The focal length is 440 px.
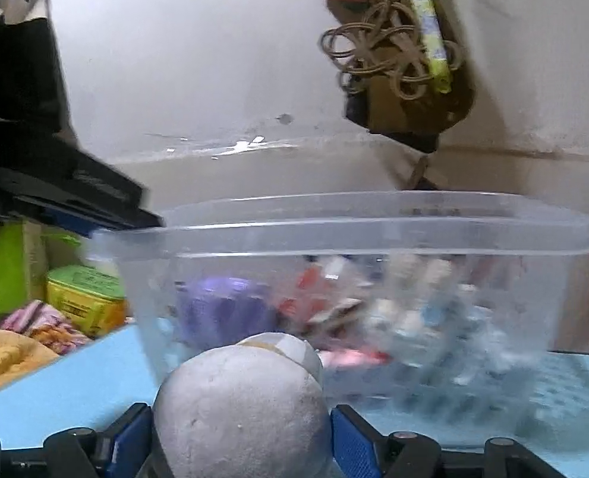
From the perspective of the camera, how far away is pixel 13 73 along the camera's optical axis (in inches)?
38.98

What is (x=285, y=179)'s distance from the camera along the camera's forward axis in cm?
112.1

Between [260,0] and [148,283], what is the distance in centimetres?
108.0

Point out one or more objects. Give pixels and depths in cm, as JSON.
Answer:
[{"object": "grey round plush toy", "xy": [241, 427], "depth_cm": 10.7}]

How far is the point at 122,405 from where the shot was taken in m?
0.280

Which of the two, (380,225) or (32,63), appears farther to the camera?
(32,63)

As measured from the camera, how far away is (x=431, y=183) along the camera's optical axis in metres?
1.035

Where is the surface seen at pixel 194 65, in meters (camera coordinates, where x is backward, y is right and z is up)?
(-1.122, -0.256, 0.482)

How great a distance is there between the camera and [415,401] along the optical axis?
21.9cm

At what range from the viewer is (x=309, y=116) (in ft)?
3.600

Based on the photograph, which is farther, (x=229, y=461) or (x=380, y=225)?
(x=380, y=225)

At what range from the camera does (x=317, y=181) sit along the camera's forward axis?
3.646 feet

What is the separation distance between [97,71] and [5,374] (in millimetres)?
893

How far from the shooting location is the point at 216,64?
43.90 inches

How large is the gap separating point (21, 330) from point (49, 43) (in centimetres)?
86.1

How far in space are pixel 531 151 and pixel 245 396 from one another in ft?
3.735

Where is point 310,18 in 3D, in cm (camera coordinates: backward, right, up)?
(-106.4, 5.7, 58.5)

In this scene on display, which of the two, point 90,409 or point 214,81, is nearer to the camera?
point 90,409
